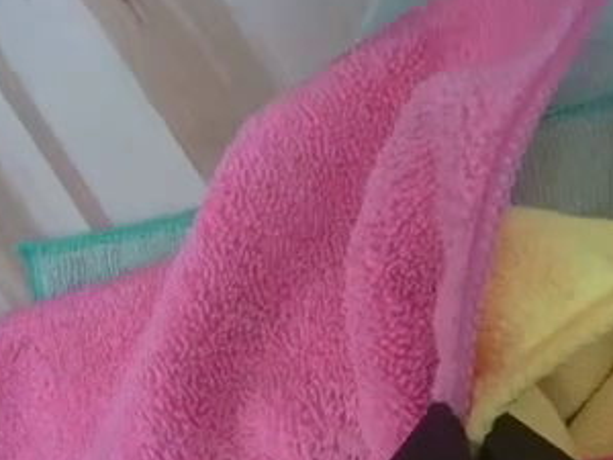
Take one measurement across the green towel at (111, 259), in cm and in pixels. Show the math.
Actual span ≈ 1.7 cm
Edges: (106, 229), (115, 277)
Span in pixels = sqrt((115 - 106)^2 + (277 - 229)^2) = 49 px
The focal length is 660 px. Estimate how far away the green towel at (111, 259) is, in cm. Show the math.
Depth = focal length * actual span / span in pixels = 660 * 1.7 / 49 = 22.9 cm
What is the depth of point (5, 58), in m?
0.230
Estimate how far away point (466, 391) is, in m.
0.109
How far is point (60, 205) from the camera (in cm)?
22.9
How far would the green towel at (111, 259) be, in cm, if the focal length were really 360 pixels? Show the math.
Depth = focal length * actual span / span in pixels = 360 * 1.7 / 49 = 12.5 cm
